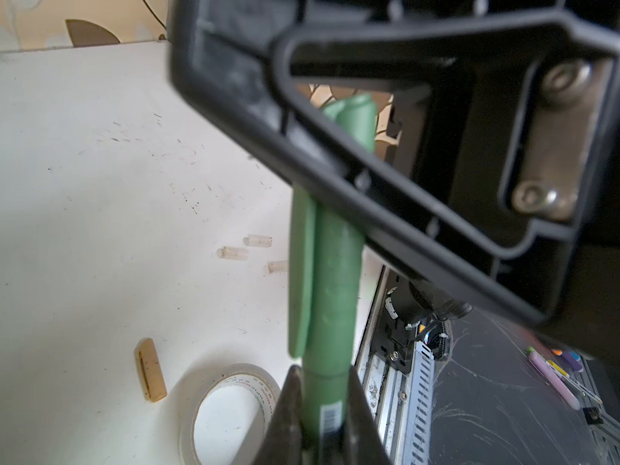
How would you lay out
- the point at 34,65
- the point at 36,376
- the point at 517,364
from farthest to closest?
1. the point at 517,364
2. the point at 34,65
3. the point at 36,376

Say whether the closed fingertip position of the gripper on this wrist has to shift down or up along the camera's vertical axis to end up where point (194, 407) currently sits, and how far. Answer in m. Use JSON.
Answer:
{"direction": "down", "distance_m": 0.094}

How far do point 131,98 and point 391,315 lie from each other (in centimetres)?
58.7

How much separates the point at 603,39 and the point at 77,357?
1.235 feet

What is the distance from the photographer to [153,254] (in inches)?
13.53

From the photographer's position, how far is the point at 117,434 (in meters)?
0.240

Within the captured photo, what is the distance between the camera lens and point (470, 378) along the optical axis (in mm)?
434

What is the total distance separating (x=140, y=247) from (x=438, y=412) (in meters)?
0.469

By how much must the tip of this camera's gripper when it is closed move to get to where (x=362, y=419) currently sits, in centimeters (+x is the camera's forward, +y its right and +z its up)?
(-3.3, 0.9, 0.9)

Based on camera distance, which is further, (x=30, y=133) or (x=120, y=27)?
(x=120, y=27)

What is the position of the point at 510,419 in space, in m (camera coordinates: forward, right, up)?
(0.420, 0.339, -0.294)

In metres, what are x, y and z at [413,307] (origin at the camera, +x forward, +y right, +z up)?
(0.400, 0.164, -0.110)

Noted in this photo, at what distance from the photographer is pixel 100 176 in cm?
37.6

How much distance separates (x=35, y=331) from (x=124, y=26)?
62.3 centimetres

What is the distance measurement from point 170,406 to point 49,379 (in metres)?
0.105

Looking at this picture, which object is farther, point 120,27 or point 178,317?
point 120,27

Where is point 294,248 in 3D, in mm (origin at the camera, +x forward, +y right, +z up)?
(60, -3, -4)

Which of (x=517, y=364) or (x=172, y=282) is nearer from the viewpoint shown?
(x=172, y=282)

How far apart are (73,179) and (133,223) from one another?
0.096m

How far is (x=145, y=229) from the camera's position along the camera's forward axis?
358mm

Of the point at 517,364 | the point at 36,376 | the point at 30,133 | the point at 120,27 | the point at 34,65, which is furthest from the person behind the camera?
the point at 120,27

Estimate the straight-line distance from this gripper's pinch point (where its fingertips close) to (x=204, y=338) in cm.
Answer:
26.0

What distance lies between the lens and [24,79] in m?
0.419

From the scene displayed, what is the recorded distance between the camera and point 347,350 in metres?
0.063

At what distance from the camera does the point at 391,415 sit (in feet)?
1.130

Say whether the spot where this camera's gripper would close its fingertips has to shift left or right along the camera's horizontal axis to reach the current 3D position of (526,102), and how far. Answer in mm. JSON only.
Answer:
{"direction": "right", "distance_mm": 41}

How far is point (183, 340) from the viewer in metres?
0.302
